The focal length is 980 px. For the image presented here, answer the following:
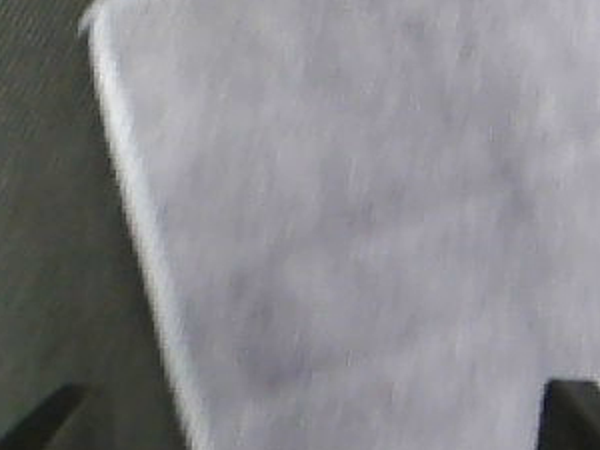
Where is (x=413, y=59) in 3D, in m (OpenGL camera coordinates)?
(0.030, 0.043, -0.256)

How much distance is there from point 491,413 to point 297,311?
54 mm

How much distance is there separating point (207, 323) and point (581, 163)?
0.104m

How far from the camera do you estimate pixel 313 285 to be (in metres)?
0.249

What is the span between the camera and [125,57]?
0.256 meters

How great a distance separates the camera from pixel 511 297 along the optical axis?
249 millimetres

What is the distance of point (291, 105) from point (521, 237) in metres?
0.068

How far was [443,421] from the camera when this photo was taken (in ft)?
0.807

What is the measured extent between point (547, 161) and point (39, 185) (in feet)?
0.427

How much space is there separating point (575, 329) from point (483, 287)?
2.5cm

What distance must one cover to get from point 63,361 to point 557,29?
15.2 cm

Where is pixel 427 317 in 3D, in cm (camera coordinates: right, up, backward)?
(3.2, -2.3, -24.9)

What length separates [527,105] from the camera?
0.254 m

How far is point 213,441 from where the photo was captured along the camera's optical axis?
24.5 cm

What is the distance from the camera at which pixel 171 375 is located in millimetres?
247

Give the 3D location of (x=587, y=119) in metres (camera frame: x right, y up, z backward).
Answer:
(0.075, 0.028, -0.254)

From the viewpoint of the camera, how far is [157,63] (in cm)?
25.6

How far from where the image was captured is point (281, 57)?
0.839 ft
